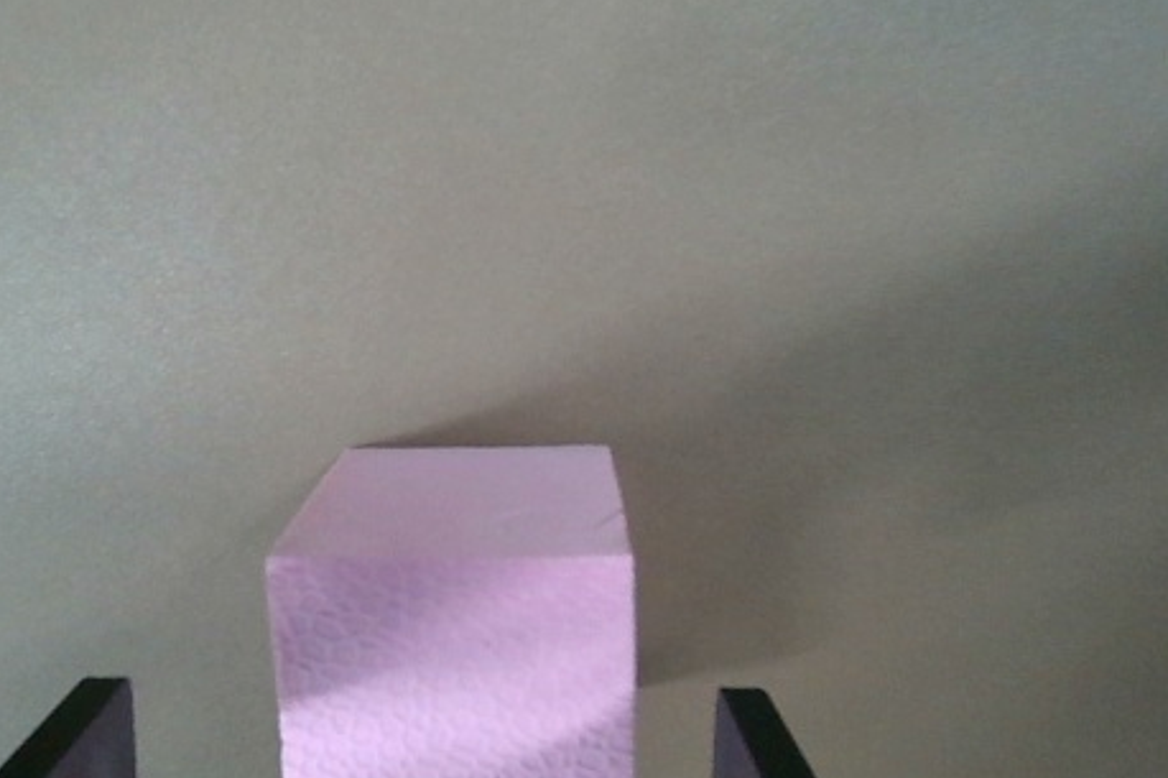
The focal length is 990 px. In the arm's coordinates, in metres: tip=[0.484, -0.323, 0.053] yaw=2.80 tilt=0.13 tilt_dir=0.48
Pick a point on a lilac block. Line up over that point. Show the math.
Lilac block: pixel (447, 582)
Where the gripper would land: (425, 736)
Offset right in the picture ≈ 0.005 m
Offset up in the picture ≈ 0.028 m
Picture right, in the arm's axes = (cos(yaw), sin(yaw)) = (cos(2.80), sin(2.80)) = (-0.942, 0.335)
Picture up, in the arm's axes = (-sin(yaw), cos(yaw)) = (-0.335, -0.942)
Move = offset right * picture right + offset up * picture up = 0.005 * (-0.942, 0.335) + 0.028 * (-0.335, -0.942) = (-0.014, -0.025) m
Goal = tip + move = (0.484, -0.323) + (-0.014, -0.025) = (0.470, -0.348) m
Distance to move = sqrt((-0.014)^2 + (-0.025)^2) = 0.029 m
Lined up before the move (within 0.02 m)? 0.029 >= 0.02, so no
